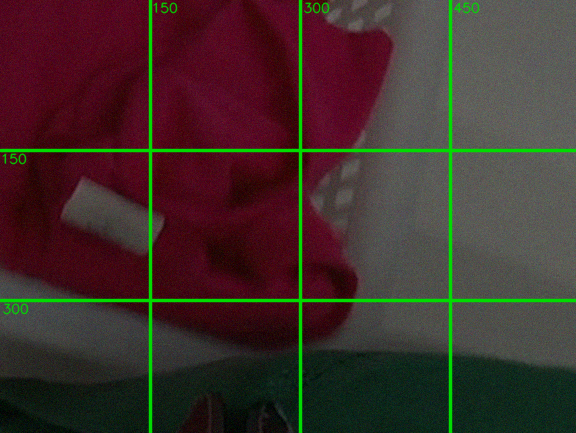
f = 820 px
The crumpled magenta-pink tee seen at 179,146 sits 24 centimeters from the camera.
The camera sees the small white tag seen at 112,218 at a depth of 22 centimeters.
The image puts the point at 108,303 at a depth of 23 centimeters.
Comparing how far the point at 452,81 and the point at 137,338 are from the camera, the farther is the point at 452,81.
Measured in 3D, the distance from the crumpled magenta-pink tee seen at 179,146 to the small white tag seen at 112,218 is 4 centimeters.
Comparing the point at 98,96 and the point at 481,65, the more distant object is the point at 481,65.
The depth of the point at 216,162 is 24 centimeters.
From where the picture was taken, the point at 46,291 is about 20 centimeters away.
